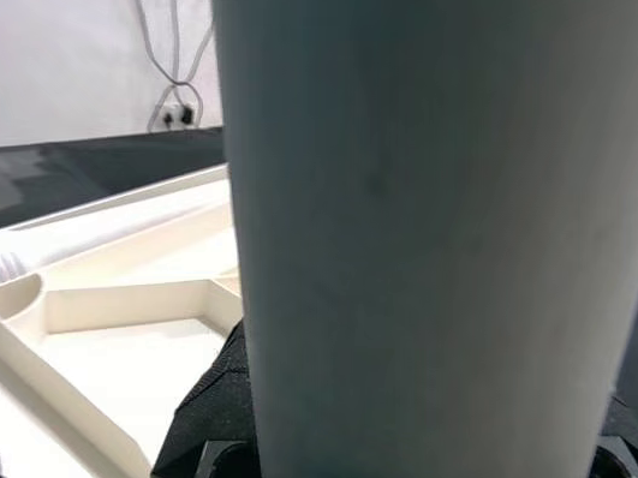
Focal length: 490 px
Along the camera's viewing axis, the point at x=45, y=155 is 0.505 meters out.
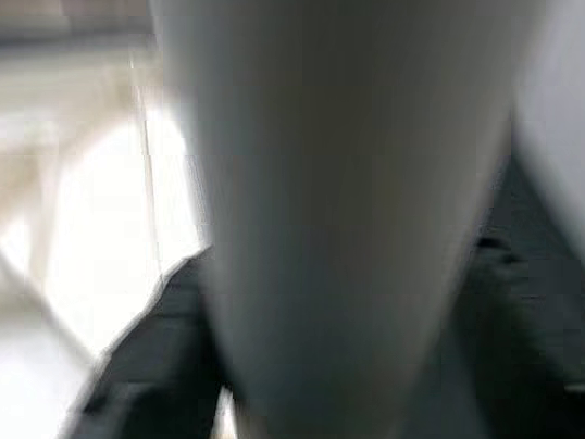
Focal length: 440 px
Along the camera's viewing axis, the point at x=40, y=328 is 0.268 meters out.
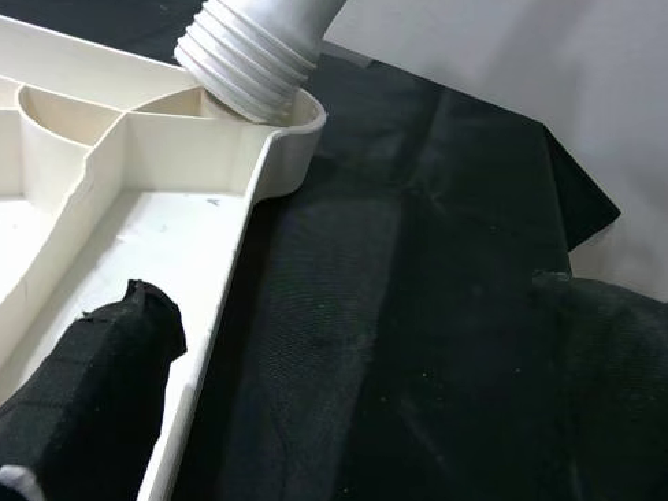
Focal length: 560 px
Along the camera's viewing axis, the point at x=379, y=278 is 0.266 meters out.
